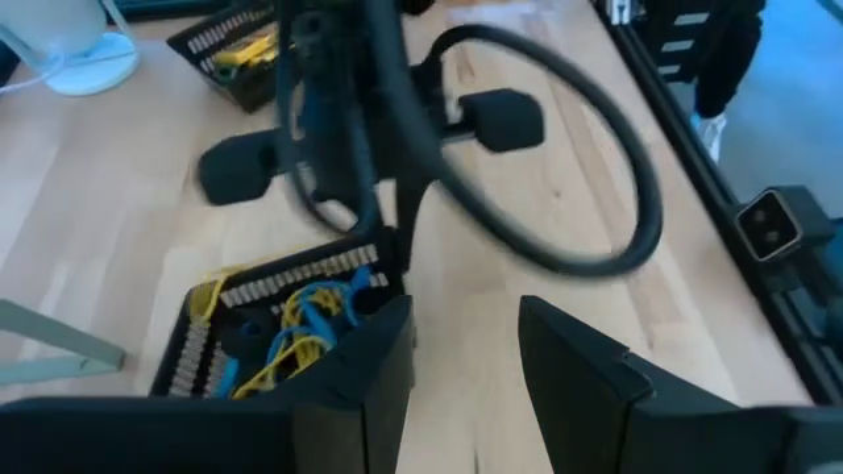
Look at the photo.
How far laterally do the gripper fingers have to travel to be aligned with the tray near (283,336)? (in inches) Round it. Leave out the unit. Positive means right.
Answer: -4
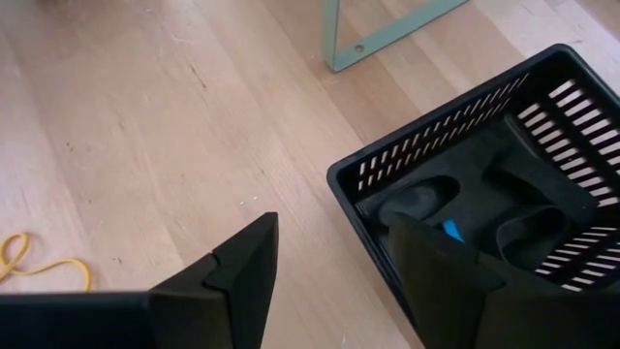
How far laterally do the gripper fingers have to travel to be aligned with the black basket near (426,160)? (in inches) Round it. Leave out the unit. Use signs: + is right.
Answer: +3
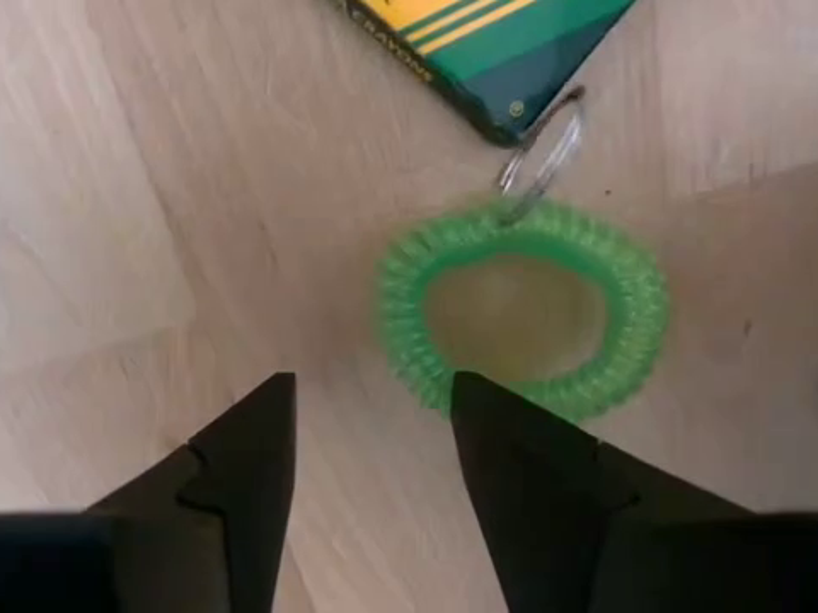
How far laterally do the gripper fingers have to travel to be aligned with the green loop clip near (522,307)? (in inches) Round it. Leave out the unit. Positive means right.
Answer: +1
